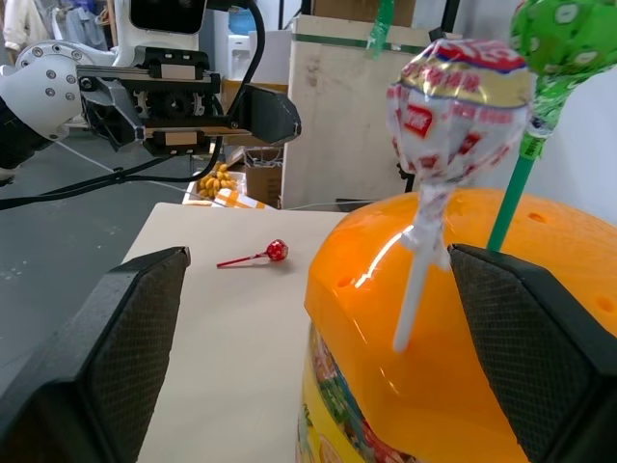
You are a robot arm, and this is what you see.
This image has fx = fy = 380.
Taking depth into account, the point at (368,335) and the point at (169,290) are 56 millimetres apart.
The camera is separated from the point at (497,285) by 79 millimetres.
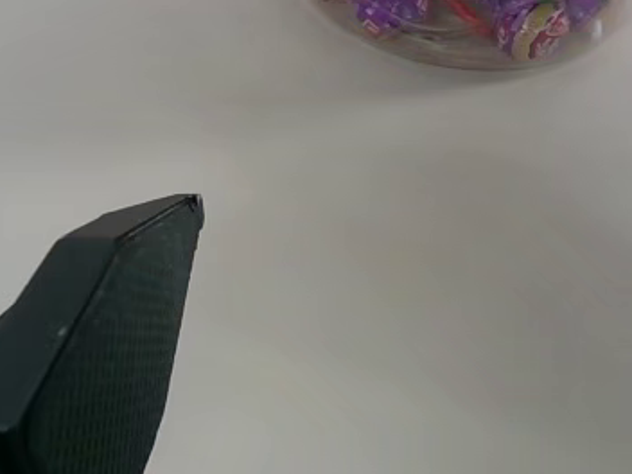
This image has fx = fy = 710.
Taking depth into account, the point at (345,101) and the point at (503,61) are 51 millimetres apart.
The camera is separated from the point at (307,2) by 238 millimetres.
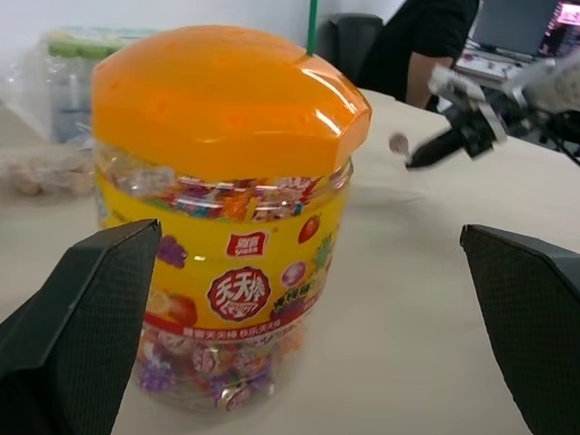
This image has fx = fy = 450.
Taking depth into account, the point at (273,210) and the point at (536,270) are 120 millimetres apart.
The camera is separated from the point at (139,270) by 88 millimetres.
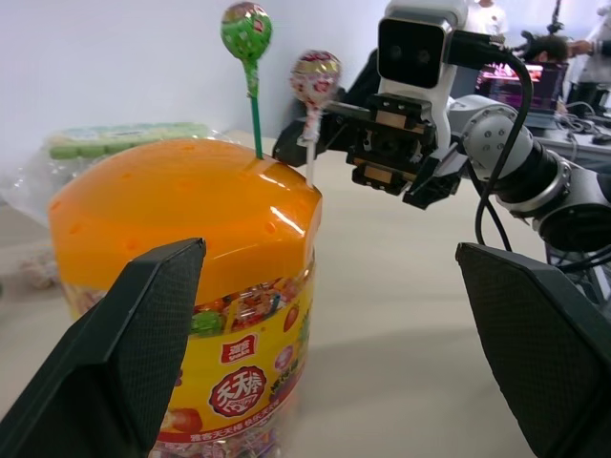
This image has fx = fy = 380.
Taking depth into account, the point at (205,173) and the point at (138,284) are 112 millimetres apart.
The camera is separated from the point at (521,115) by 264 millimetres.
